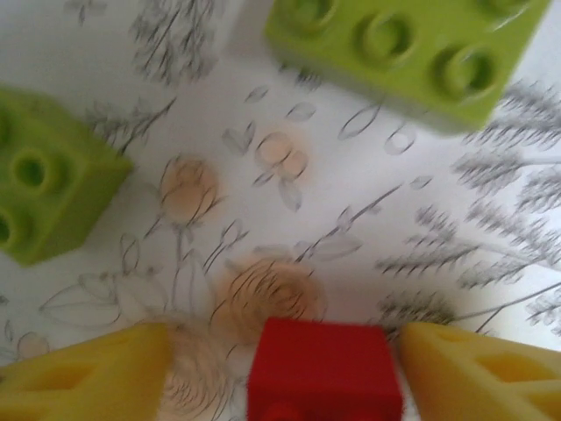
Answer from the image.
Query: The spot at pixel 22,341 — depth? (in cm) Number only.
Result: 10.6
Query: In this image, which is closer: the spot at pixel 394,353 or the red lego at 323,373?
Result: red lego at 323,373
Query: Judging from the image, how far is the spot at pixel 155,304 from the red lego at 323,373? (in cm) Number only.
Result: 5.3
Query: How far back from the lens is the table at 368,246? (in cm) Number only.
Result: 9.0
Query: At what distance from the camera does the spot at pixel 500,221 appear? (in cm) Number only.
Result: 8.5
Query: 20 cm — is the spot at pixel 194,215 closer than that to the camera? Write 1 for yes and 0 for no.
Result: 1
